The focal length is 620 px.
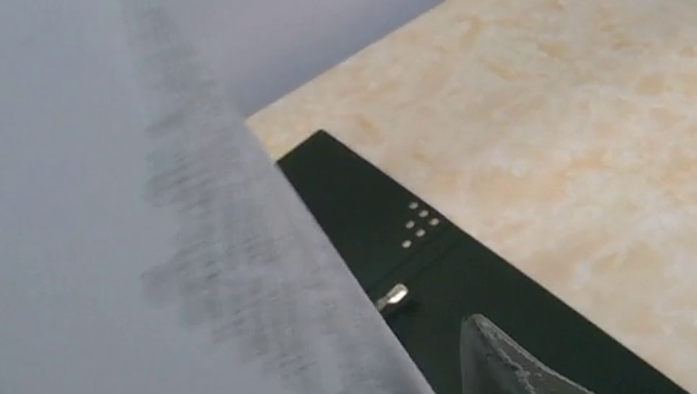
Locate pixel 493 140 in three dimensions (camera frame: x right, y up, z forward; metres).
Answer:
(0.131, 0.051, 0.562)

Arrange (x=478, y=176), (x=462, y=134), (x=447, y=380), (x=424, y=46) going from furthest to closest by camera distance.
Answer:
1. (x=424, y=46)
2. (x=462, y=134)
3. (x=478, y=176)
4. (x=447, y=380)

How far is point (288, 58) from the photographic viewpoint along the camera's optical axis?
80.2 centimetres

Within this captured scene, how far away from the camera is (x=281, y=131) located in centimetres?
71.9

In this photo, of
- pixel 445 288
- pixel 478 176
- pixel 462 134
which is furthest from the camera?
pixel 462 134

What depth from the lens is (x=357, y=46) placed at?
830mm

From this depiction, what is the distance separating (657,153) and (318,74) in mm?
466

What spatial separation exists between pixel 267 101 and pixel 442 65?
0.247m

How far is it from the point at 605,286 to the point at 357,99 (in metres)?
0.376

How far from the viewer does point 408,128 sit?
0.625m

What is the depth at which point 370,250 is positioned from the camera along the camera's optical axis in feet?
1.700

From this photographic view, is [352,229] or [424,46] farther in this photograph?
[424,46]

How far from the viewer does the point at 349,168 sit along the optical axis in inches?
24.19

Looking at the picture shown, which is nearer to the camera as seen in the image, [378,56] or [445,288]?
[445,288]

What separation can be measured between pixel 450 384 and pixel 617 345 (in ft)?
0.353

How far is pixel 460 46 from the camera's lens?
2.293ft

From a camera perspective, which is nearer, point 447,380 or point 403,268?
point 447,380

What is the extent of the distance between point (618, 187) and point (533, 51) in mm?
225

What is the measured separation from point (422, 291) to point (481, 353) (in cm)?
34.0

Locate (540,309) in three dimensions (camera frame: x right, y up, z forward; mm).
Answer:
(130, -77, 412)

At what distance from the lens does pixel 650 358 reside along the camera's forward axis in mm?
357

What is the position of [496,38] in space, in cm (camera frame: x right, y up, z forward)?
(16.1, 17.2, 68.4)

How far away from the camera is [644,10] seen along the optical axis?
61.4 centimetres
